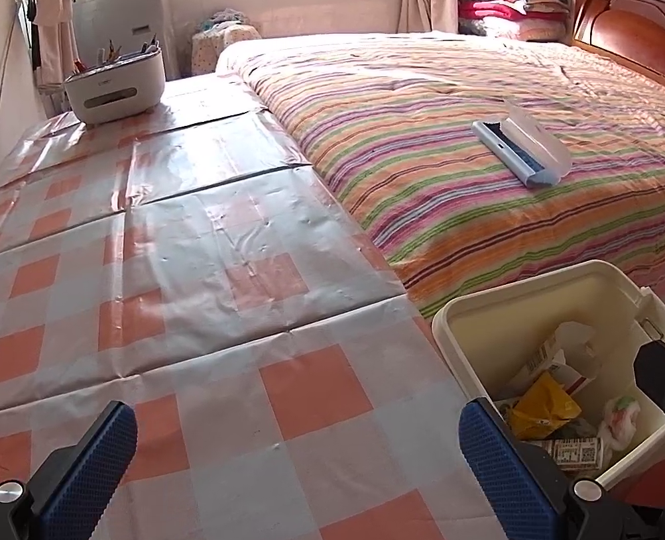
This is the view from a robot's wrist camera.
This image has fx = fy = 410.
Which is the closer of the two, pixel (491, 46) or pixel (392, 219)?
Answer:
Pixel (392, 219).
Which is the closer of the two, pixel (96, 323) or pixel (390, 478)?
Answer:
Pixel (390, 478).
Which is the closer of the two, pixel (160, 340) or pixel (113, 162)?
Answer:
Pixel (160, 340).
